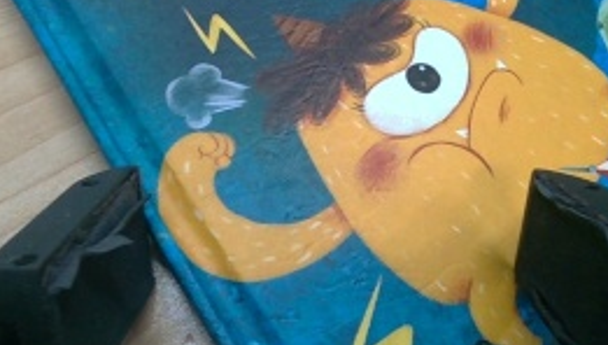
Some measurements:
The spot at pixel (236,278) and the spot at pixel (276,57): which is further from the camera?
The spot at pixel (276,57).
Has the spot at pixel (583,94) got more than 8 inches of space between it and the camera? Yes or no?
No.
what is distance of the spot at pixel (150,173) to the camera
I need it in inches.
4.1 inches.
What's the distance to the spot at pixel (567,306) from the camera position (inches)?
3.2 inches.
Camera-to-spot at pixel (264,89) range (inches)?
4.5 inches.
The spot at pixel (110,89) is less than 8 inches from camera, true? Yes or no?
Yes.
Find the real distance, not the image one, between the spot at pixel (110,89) and the spot at pixel (150,173). I need it in inches.
0.9 inches.
